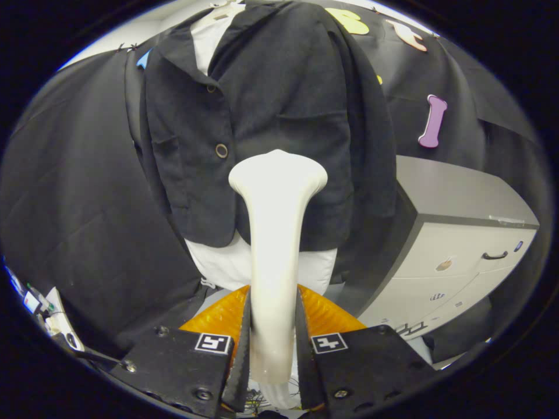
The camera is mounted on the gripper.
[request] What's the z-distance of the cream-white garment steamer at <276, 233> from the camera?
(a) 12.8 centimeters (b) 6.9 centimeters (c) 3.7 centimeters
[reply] (a)
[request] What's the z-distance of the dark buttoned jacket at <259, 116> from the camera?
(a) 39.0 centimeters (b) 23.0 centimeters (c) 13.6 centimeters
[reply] (b)
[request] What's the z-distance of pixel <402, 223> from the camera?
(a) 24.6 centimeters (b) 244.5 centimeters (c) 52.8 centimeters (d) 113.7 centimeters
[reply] (a)
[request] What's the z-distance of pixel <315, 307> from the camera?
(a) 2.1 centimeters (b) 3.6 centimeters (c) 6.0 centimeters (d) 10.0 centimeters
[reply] (d)
